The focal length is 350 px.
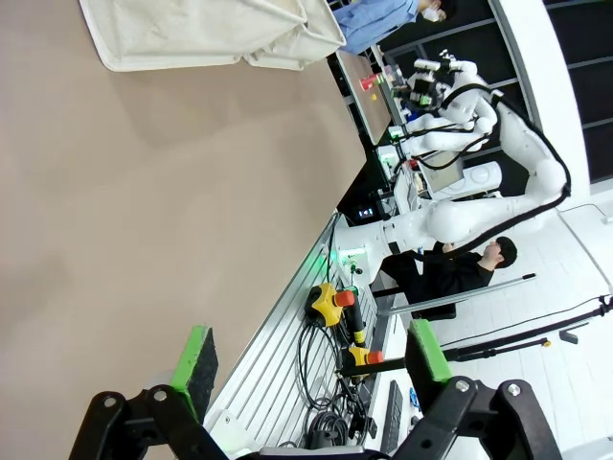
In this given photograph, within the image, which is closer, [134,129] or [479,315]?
[134,129]

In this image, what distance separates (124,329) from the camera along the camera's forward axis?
9.47 inches

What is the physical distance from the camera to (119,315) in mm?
239

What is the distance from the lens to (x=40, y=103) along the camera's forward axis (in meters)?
0.204

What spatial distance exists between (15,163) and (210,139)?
0.807ft

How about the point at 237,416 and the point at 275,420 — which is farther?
the point at 275,420

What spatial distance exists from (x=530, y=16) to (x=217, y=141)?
4521mm

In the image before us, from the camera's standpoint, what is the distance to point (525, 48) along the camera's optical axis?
3.133 m

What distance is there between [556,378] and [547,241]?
1875 mm

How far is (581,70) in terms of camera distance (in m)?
2.868

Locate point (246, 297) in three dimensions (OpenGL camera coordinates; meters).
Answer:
(-0.068, -0.071, -0.389)

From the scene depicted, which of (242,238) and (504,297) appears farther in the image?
(504,297)

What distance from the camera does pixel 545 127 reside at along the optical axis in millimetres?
3359

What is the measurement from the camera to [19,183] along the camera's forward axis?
0.183 m

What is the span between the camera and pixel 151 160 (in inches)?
12.19

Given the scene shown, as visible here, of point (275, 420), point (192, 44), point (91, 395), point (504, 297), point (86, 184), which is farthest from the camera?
point (504, 297)

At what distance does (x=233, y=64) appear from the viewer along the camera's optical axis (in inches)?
19.40

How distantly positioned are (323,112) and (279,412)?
0.689 metres

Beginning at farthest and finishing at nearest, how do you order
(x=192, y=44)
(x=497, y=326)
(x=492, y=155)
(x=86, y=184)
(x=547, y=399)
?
1. (x=492, y=155)
2. (x=497, y=326)
3. (x=547, y=399)
4. (x=192, y=44)
5. (x=86, y=184)

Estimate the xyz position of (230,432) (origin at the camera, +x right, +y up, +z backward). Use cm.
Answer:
(-11.6, -30.1, -46.3)

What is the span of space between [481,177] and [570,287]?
1382mm

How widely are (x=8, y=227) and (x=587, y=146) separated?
4871 mm

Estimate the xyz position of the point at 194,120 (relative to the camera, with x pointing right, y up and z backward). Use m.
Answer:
(-0.131, 0.136, -0.381)
